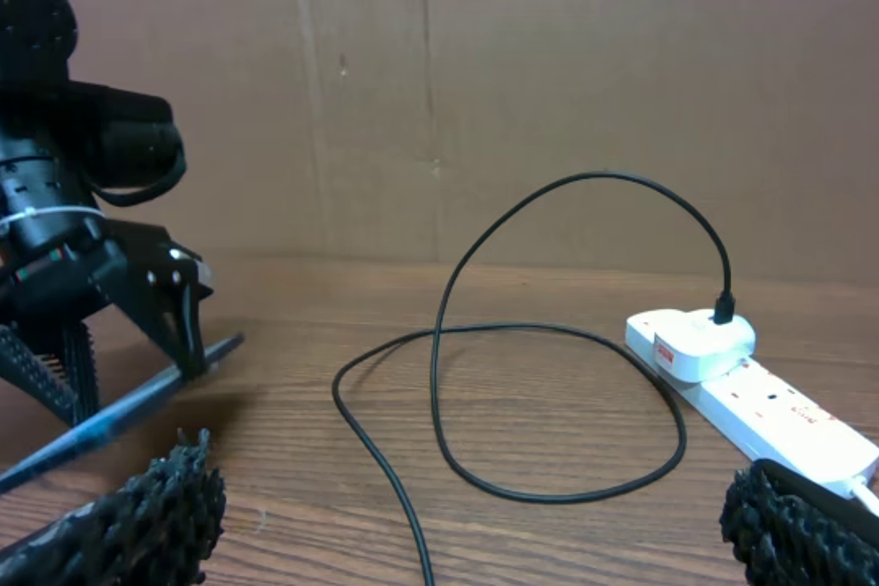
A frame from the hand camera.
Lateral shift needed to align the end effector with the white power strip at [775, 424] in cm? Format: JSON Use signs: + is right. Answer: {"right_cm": 18.0}
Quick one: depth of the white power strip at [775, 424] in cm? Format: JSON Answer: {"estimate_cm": 33.0}
